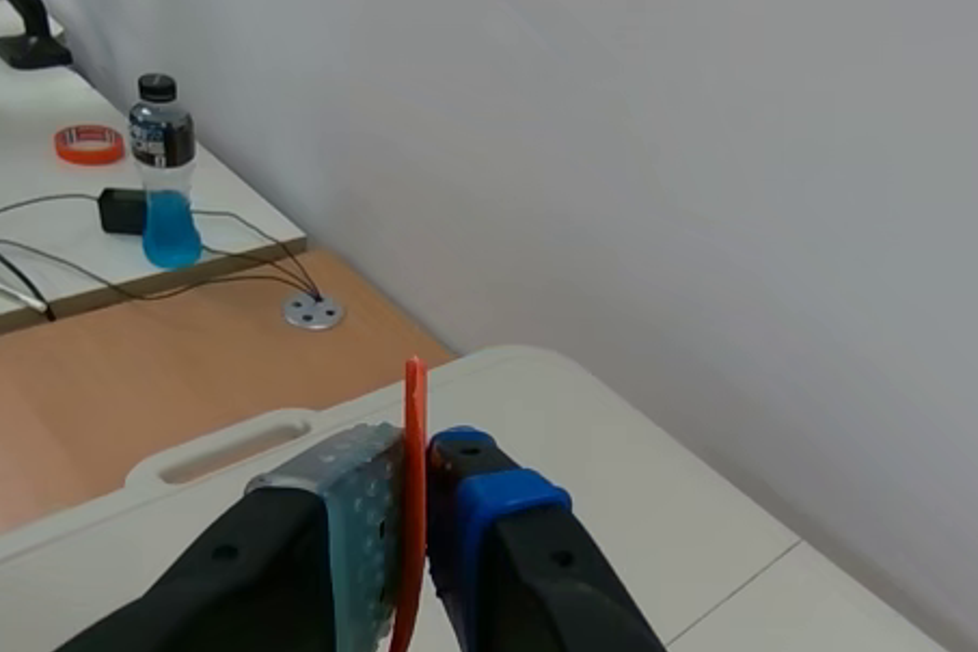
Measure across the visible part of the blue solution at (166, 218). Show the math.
True size ≈ 9.1 cm
Endpoints: (161, 190), (177, 267)
Size in pixels = √((177 - 161)² + (267 - 190)²) = 79 px
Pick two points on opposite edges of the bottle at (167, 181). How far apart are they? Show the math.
True size ≈ 22.3 cm
Endpoints: (154, 73), (178, 266)
Size in pixels = √((178 - 154)² + (266 - 73)²) = 194 px
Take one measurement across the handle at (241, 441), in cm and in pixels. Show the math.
True size ≈ 12.8 cm
Endpoints: (128, 485), (314, 414)
Size in pixels = √((314 - 128)² + (485 - 414)²) = 199 px
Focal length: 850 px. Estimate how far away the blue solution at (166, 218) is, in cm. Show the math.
Distance = focal length · true size / size in pixels = 850 · 9.1 / 79 = 97.9 cm
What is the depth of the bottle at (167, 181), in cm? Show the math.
Distance = focal length · true size / size in pixels = 850 · 22.3 / 194 = 97.7 cm
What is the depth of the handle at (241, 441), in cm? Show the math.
Distance = focal length · true size / size in pixels = 850 · 12.8 / 199 = 54.7 cm
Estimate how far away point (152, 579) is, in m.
0.465
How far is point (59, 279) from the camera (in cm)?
96.6
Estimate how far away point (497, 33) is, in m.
0.778
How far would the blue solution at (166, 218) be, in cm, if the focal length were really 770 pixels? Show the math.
Distance = focal length · true size / size in pixels = 770 · 9.1 / 79 = 88.7 cm
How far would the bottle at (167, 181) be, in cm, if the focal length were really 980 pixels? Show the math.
Distance = focal length · true size / size in pixels = 980 · 22.3 / 194 = 112.6 cm
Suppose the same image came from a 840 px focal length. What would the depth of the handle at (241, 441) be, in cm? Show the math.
Distance = focal length · true size / size in pixels = 840 · 12.8 / 199 = 54.0 cm
